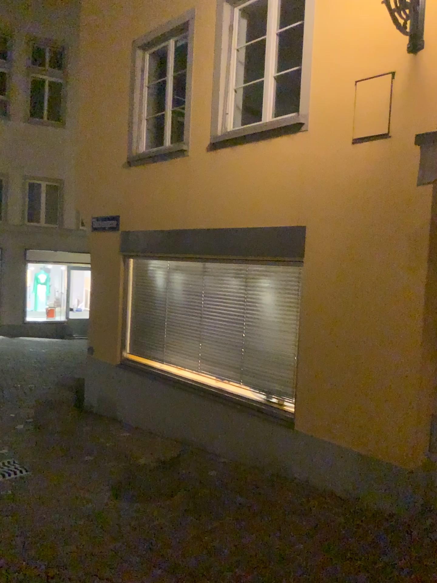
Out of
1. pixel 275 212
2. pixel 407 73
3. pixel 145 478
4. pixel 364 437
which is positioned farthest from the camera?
pixel 275 212

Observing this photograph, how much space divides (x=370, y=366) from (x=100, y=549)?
94.0 inches

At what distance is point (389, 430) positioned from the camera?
12.3 feet

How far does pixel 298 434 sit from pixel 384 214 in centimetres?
208

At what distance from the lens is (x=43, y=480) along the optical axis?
4.38 m

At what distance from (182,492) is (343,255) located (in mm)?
2431

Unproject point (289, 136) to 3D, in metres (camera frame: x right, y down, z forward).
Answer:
(0.67, -1.38, 4.52)

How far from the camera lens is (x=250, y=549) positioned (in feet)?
10.6

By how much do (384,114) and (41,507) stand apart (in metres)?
4.11

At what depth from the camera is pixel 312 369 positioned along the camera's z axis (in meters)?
4.28

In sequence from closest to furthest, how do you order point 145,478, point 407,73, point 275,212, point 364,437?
point 407,73 → point 364,437 → point 145,478 → point 275,212

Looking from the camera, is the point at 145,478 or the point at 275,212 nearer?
the point at 145,478

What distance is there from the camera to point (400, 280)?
3.69 metres

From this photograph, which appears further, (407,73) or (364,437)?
(364,437)

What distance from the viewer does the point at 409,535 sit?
3.42 m

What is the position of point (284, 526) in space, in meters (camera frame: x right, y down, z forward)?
(0.49, 1.75, 3.53)

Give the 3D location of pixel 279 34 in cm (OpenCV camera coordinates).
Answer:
(60, -243, 469)

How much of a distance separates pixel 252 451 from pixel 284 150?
2924 mm

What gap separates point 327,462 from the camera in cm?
414

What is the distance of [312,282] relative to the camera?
430 cm

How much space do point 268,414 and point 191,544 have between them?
1651 mm

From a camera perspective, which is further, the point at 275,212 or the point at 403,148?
the point at 275,212

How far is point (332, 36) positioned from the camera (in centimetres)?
415
